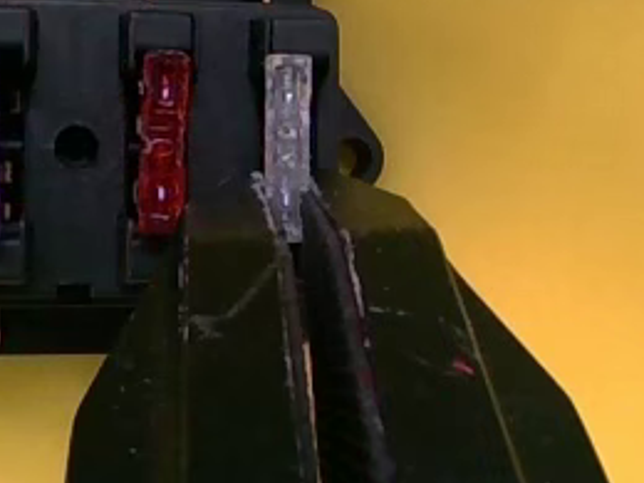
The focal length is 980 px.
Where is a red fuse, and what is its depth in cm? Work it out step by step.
Pixel: (167, 68)
Opposite edges: (158, 236), (167, 51)
Size in the image = √((167 − 158)² + (236 − 51)²) = 185 px
Actual size ≈ 2.1 cm
Depth = focal length × actual size ÷ size in the image = 980 × 2.1 ÷ 185 = 11.1 cm
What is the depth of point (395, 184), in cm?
13.2
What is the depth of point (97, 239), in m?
0.111
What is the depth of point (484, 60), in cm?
13.7
